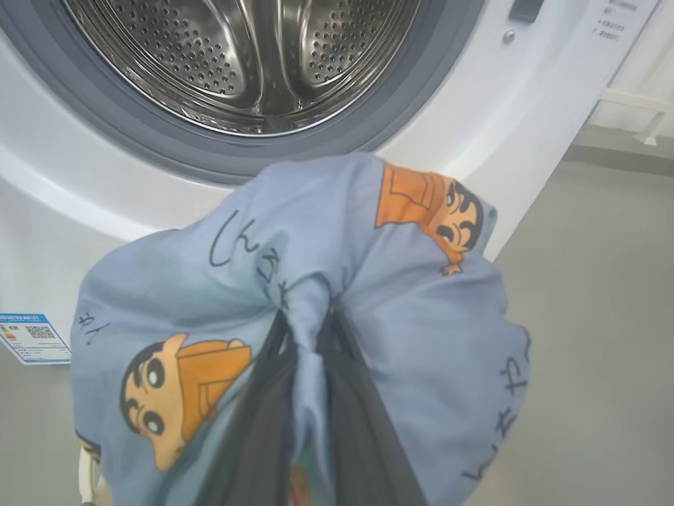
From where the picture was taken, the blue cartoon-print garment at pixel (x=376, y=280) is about 9.7 centimeters away.
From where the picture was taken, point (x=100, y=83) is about 23.0 centimeters away.
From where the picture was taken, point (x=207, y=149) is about 27.7 centimeters away.
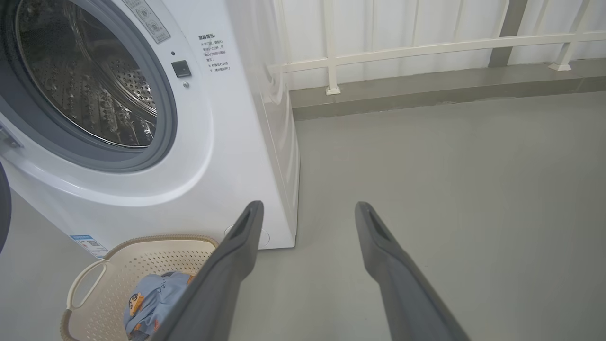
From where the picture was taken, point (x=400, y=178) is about 70.2 centimeters away.
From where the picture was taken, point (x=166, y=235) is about 51.3 centimeters away.
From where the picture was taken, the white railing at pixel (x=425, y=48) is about 97.1 centimeters away.
